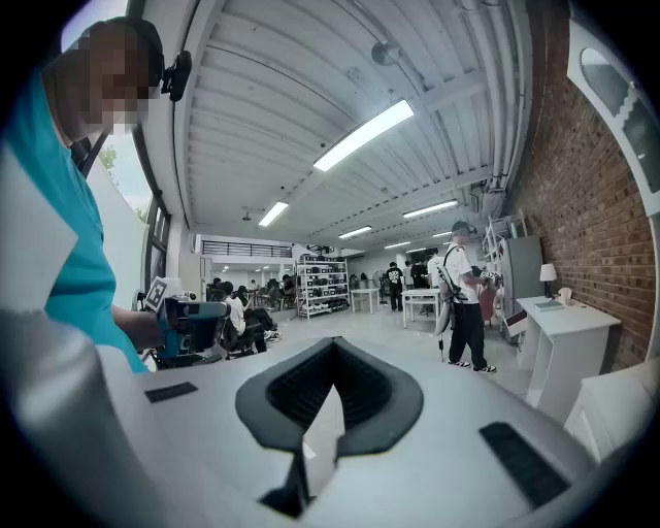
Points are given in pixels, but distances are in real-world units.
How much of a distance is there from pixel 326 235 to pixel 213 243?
4.089 metres

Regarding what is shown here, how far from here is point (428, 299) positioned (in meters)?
3.045

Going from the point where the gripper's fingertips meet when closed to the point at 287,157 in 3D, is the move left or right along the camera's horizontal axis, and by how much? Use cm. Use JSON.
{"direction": "left", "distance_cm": 65.5}

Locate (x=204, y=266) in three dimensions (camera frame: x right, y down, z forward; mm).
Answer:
(-2765, 68, 2795)

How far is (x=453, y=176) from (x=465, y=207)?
1.963 m

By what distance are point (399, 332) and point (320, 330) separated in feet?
5.999

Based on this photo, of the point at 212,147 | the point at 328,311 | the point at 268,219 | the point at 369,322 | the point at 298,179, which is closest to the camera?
the point at 212,147

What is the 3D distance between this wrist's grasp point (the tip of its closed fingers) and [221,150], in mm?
2563

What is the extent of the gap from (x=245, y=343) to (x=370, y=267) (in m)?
4.783

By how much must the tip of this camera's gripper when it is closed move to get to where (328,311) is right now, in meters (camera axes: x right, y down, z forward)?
(-0.192, 1.684, 5.340)

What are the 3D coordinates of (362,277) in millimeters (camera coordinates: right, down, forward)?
(1063, 544, 5770)

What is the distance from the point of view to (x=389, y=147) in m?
1.821

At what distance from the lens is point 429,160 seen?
200.5 cm

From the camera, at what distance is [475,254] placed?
5635 mm

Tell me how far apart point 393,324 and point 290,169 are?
3878 mm

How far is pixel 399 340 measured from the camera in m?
2.545

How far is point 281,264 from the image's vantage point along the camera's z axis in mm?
5391

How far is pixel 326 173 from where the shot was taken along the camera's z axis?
6.880ft

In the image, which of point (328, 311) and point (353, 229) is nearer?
point (353, 229)

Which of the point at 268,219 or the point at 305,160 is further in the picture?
the point at 268,219

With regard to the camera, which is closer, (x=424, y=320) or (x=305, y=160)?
(x=305, y=160)

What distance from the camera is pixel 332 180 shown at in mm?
2610

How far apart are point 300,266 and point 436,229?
526.4 centimetres

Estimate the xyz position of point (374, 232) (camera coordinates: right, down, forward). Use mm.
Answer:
(1509, -1142, 5624)

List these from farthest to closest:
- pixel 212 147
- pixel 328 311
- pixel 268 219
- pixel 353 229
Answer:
1. pixel 328 311
2. pixel 353 229
3. pixel 268 219
4. pixel 212 147

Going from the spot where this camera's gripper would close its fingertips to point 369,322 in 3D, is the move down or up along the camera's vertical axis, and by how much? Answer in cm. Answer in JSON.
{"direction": "down", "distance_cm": 151.7}

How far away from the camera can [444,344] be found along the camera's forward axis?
2018 millimetres
